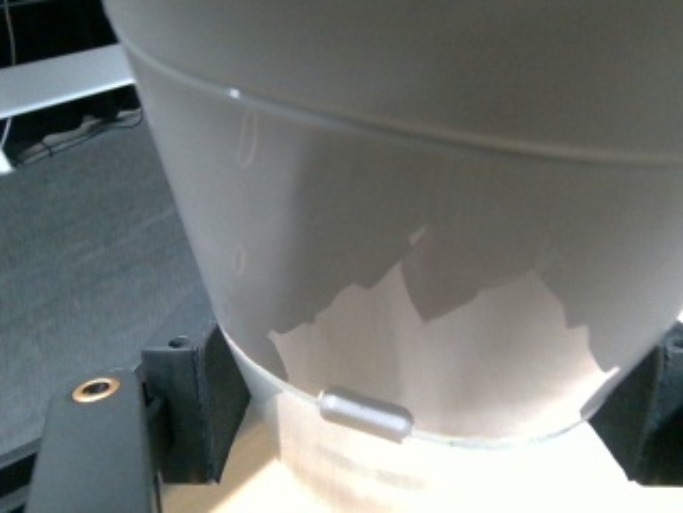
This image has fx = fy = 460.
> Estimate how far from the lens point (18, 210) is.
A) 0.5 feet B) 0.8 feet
B
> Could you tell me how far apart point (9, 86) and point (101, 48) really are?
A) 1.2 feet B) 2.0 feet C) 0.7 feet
A
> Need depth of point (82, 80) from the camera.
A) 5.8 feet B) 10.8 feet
A
